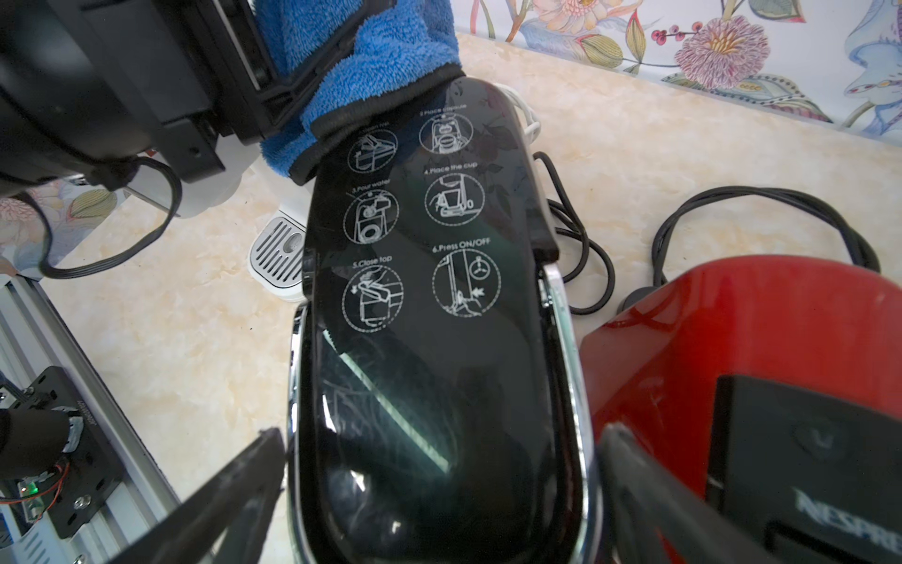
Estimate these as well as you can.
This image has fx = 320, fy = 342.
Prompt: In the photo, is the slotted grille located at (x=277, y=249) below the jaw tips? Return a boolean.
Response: False

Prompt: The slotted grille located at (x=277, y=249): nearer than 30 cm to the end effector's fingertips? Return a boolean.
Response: False

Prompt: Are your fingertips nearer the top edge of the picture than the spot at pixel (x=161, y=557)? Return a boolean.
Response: True

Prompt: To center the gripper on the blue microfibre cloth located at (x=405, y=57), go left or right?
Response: left

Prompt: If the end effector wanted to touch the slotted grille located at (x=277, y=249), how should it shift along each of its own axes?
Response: Left by 21.4 cm, down by 7.1 cm, forward by 31.1 cm

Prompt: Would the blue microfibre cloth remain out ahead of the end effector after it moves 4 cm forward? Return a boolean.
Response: True

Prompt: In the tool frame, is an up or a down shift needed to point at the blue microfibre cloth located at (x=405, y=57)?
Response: Up

